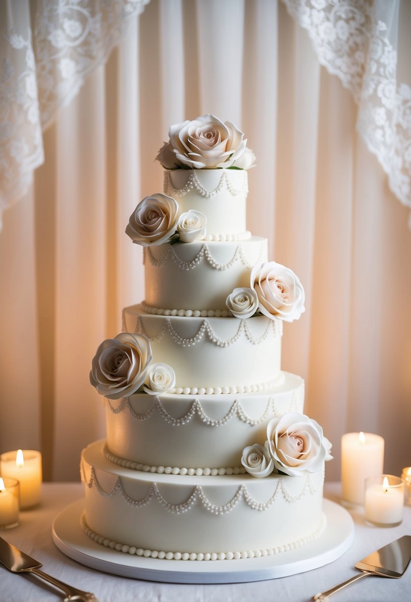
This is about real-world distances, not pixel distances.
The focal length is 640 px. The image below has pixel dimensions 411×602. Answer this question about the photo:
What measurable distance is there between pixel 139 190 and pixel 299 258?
685 mm

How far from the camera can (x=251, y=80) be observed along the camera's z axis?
98.3 inches

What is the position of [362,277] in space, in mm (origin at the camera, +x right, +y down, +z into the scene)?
(641, -96, 2621)

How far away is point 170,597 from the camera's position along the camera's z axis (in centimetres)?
158

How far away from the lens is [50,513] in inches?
84.3

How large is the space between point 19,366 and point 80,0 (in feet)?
4.59

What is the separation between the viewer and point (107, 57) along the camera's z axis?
241 cm

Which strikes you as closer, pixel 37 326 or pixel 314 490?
pixel 314 490

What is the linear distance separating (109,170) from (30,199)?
328mm

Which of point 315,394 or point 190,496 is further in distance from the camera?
point 315,394

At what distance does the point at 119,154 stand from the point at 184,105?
33 centimetres

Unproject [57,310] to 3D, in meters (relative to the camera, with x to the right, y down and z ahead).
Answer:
(-0.59, 0.04, 2.53)

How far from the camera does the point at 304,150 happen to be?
2.52 metres

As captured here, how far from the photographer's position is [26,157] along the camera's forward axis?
2.36 m

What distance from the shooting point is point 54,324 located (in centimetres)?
261

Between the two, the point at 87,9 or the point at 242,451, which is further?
the point at 87,9

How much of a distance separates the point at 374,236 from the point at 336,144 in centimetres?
40

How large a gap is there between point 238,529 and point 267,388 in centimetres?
40

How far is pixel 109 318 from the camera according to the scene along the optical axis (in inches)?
102

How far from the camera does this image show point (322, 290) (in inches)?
103

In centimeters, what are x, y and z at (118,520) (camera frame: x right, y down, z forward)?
(-24, 62, 179)
